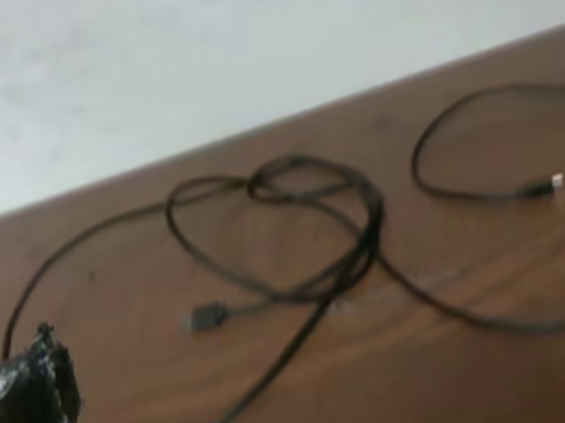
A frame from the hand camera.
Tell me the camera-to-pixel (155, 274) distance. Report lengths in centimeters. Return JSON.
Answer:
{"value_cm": 46.7}
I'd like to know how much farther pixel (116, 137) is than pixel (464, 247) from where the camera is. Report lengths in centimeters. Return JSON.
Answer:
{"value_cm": 25.2}
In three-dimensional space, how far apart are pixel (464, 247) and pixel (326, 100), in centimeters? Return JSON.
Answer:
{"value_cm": 28.8}
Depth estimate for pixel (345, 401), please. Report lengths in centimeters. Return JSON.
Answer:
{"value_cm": 31.1}
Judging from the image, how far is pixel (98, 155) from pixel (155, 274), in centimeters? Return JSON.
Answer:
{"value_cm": 21.5}
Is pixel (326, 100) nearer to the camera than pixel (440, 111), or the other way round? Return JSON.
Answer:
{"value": "pixel (440, 111)"}
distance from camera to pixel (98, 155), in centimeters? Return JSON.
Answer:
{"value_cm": 63.2}
